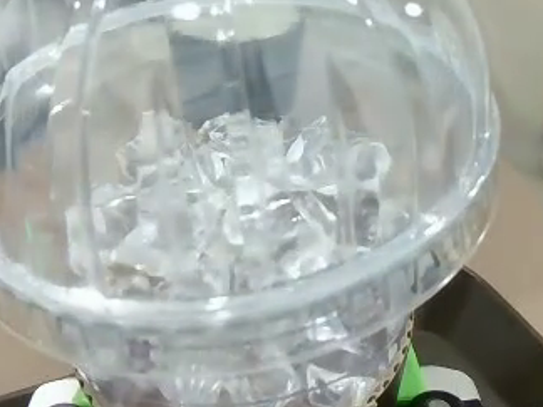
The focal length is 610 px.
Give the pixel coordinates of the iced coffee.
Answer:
(218,181)

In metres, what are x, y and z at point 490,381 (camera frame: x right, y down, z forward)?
(0.088, 0.075, 0.231)

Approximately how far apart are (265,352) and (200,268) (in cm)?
1.4

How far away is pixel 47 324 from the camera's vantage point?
0.261ft

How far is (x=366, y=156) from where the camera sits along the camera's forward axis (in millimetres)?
88

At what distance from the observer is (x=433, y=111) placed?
3.46 inches

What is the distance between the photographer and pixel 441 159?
0.288 feet

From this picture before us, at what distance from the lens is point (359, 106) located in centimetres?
8.8

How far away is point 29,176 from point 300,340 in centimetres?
4.6

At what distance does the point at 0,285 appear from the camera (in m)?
0.080

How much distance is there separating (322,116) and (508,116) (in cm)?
36.5

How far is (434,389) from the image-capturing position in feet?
0.350

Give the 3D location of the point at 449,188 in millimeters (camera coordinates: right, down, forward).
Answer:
(26, -2, 87)

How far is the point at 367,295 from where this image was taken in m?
0.083
